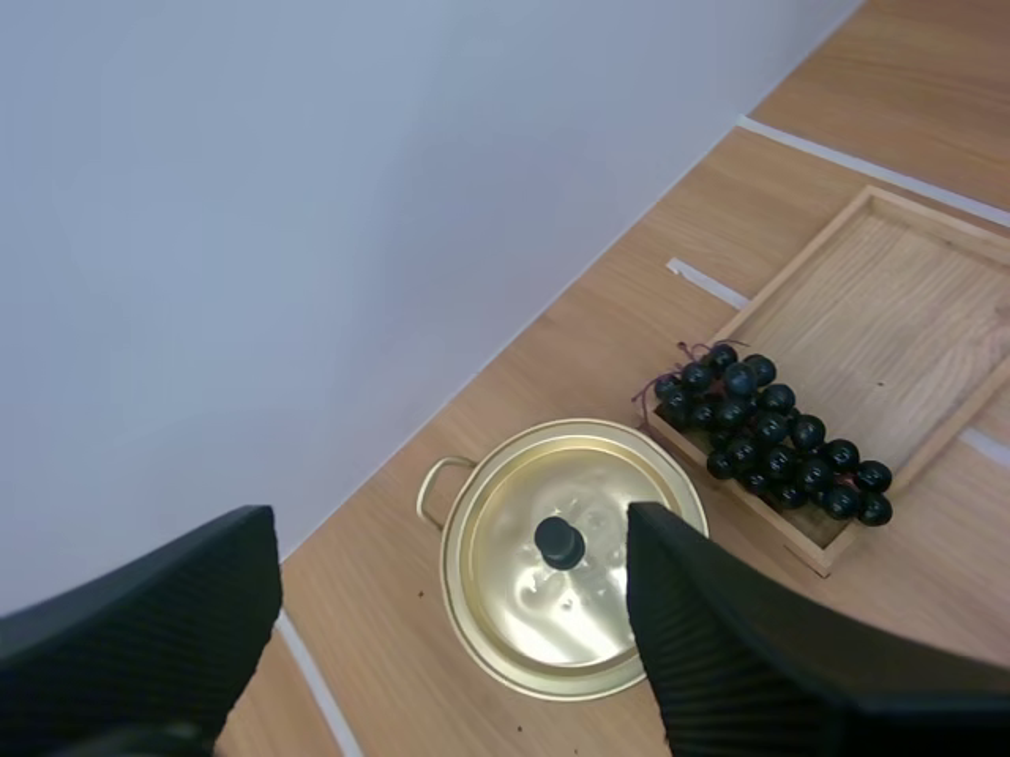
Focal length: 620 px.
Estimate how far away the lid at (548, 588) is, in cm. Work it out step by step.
Real size ≈ 16.9 cm
Edge pixels: (507, 683), (621, 426)
Apparent size = √((621 - 507)² + (683 - 426)²) = 281 px
Depth = focal length × real size / apparent size = 620 × 16.9 / 281 = 37.3 cm
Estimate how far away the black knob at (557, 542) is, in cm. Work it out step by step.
Real size ≈ 3.4 cm
Edge pixels: (539, 523), (578, 563)
Apparent size = √((578 - 539)² + (563 - 523)²) = 56 px
Depth = focal length × real size / apparent size = 620 × 3.4 / 56 = 37.6 cm
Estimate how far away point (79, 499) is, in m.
0.37
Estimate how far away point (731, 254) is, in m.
0.52
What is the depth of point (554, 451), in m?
0.42
